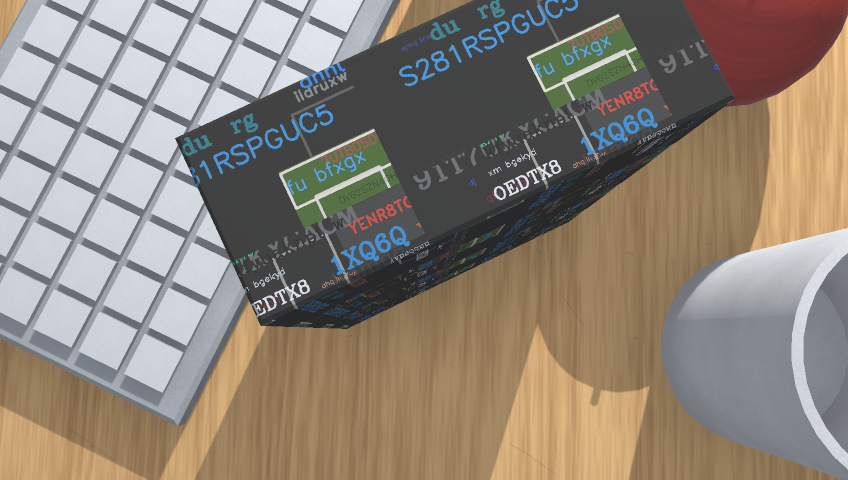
Operator: Give the range difference of point column 808, row 477 relative to the box at column 445, row 148. No need to be exact.
Robot: 16cm.
Operator: Give me the direct distance from the box at column 445, row 148 to point column 657, row 446. No need to be exact.
Robot: 21cm.
Operator: What depth does the camera see point column 823, row 368 at? No need to be exact.
Robot: 31cm.
Operator: I need to know: is point column 416, row 305 over 50cm from the camera? Reply YES or NO.
Robot: NO.
Operator: Tell me the distance from the viewpoint to point column 657, row 446. No need to be exact.
Robot: 31cm.
Operator: Need depth of point column 5, row 42 from the camera. No need to be exact.
Robot: 31cm.
Operator: In this picture, how far from the camera is point column 411, row 332? No need to be exact.
Robot: 32cm.
